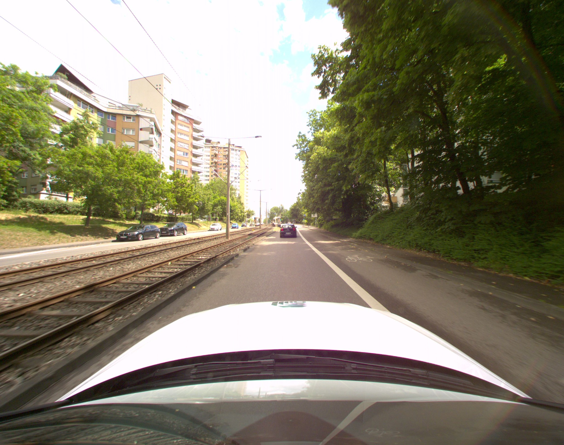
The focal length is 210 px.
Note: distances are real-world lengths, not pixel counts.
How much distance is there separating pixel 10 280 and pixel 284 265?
7901 millimetres

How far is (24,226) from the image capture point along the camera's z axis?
15612 mm

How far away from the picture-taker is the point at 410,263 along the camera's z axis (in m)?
7.32

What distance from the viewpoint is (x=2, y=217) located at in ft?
60.3

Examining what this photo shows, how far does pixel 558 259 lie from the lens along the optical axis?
479cm

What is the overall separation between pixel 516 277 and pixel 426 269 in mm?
1884

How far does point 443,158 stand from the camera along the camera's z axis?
8646 millimetres

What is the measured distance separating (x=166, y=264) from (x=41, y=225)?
17317 millimetres

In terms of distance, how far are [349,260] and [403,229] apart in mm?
5251

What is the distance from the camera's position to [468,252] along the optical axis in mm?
7130

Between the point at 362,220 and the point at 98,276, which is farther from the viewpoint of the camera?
the point at 362,220

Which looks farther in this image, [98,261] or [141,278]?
[98,261]

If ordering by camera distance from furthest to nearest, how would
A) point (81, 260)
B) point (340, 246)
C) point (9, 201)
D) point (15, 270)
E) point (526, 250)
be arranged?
1. point (9, 201)
2. point (340, 246)
3. point (81, 260)
4. point (15, 270)
5. point (526, 250)

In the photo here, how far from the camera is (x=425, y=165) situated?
8.38 meters

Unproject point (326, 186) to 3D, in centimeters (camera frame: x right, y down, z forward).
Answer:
(390, -324, 2006)

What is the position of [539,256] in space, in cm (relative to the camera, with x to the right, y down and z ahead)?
(639, 88, 531)

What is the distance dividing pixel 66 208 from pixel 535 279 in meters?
36.7

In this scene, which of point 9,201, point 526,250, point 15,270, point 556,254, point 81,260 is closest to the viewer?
point 556,254

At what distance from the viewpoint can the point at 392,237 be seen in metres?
12.1

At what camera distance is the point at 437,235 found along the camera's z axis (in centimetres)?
879

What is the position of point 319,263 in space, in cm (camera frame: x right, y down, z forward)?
(121, 153, 775)

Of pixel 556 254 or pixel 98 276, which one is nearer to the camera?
pixel 556 254

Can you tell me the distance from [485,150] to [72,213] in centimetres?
3664
